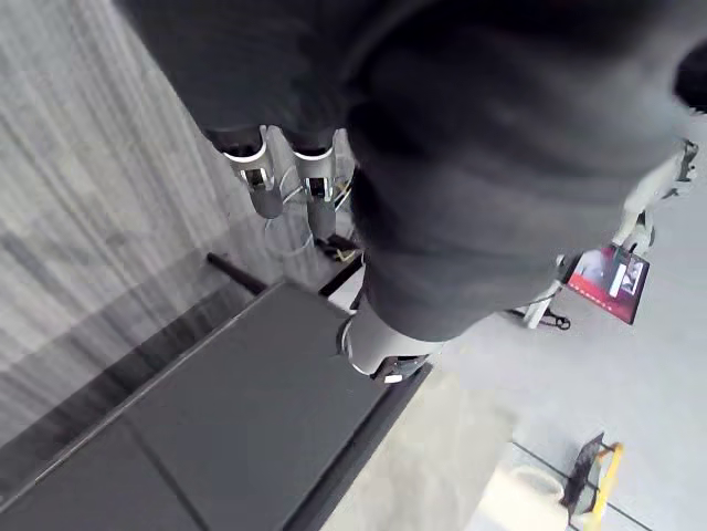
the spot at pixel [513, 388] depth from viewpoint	100.5 centimeters
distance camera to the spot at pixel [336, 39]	5.0 centimeters
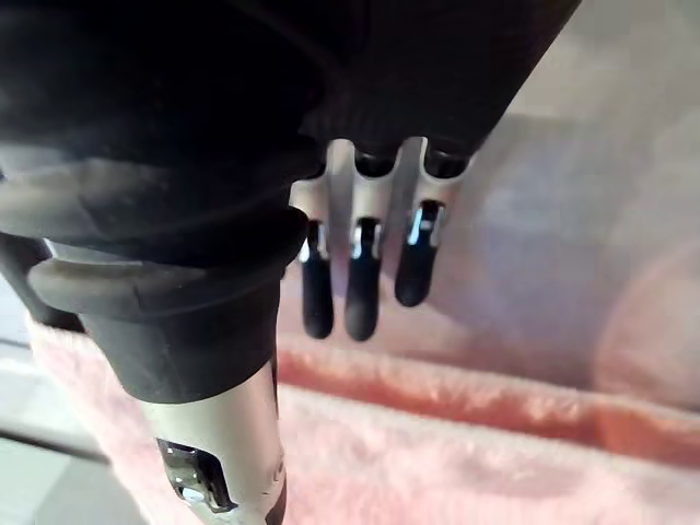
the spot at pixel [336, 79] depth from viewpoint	6.8 centimeters
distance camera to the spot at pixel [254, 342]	7.4 centimeters
